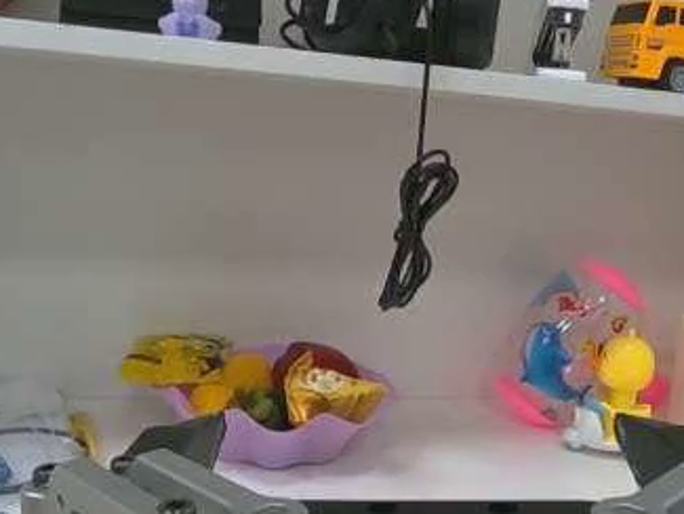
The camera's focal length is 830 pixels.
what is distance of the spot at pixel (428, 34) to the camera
The spot at pixel (428, 34) sits about 605 mm away.
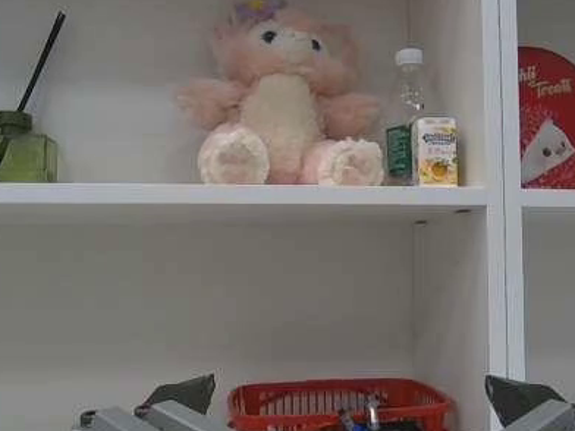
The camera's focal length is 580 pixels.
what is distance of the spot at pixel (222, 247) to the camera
The spot at pixel (222, 247) sits about 764 mm away.
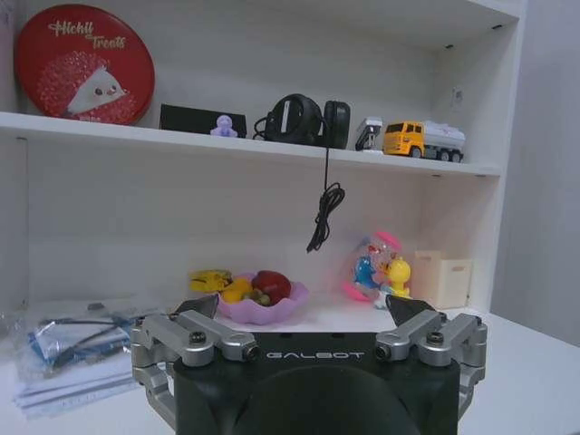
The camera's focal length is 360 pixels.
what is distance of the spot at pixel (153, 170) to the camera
The spot at pixel (153, 170) sits about 746 mm away.
